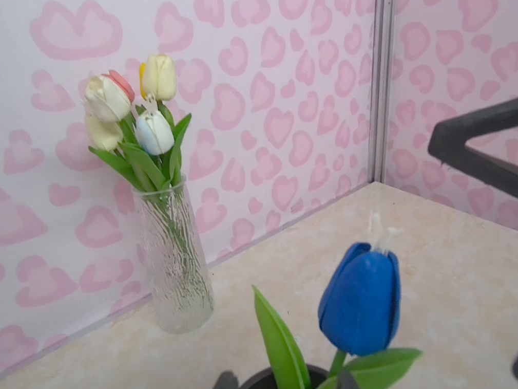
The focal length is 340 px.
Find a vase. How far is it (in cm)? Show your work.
Pixel: (167, 222)
Edge pixels: (160, 191), (189, 331)
Span in the image = sqrt((189 - 160)**2 + (331 - 191)**2) = 143 px
True span ~ 19.5 cm
Depth = focal length * true span / span in the image = 340 * 19.5 / 143 = 46.4 cm
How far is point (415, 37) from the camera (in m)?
0.74
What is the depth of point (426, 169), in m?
0.81
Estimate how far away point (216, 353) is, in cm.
44.8
